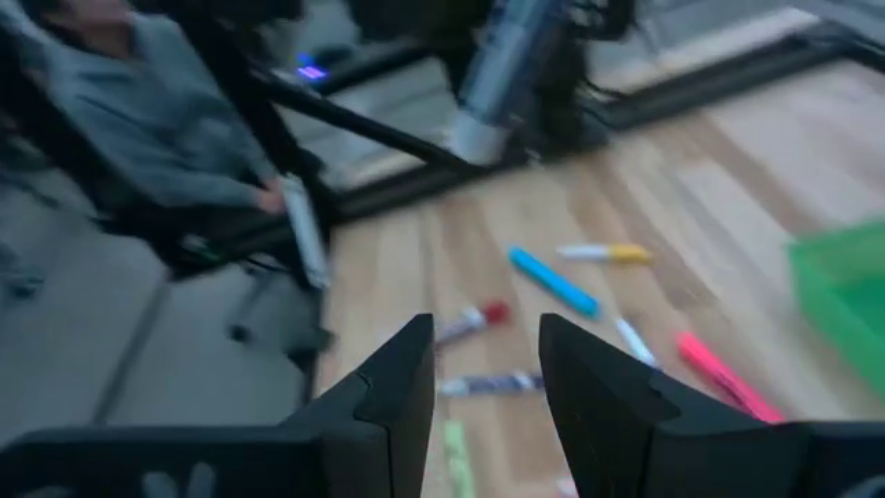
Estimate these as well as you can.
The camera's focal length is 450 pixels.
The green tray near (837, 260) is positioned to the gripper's right.
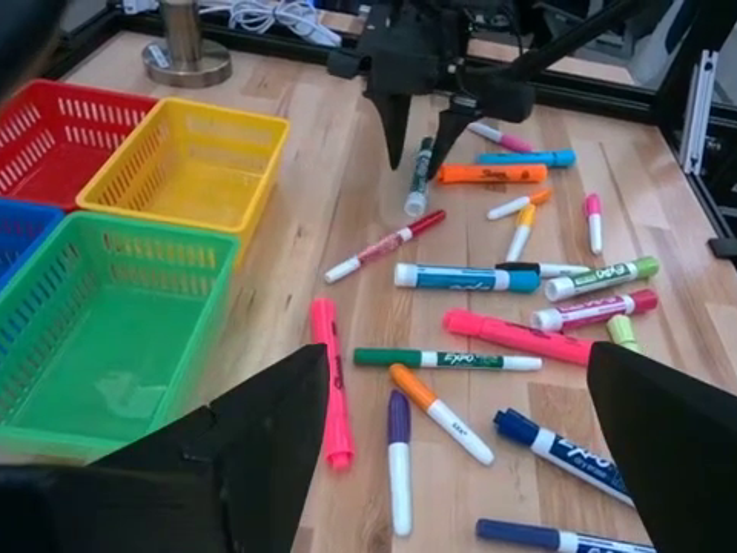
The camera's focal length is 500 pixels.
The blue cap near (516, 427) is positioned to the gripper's right.
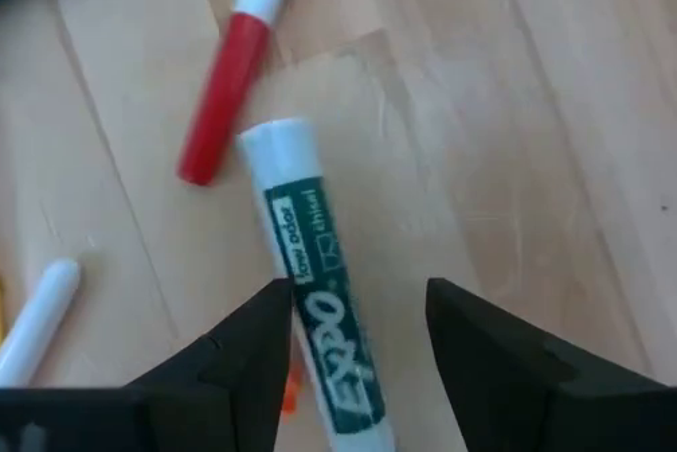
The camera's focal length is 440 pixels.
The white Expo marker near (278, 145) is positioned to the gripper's left.
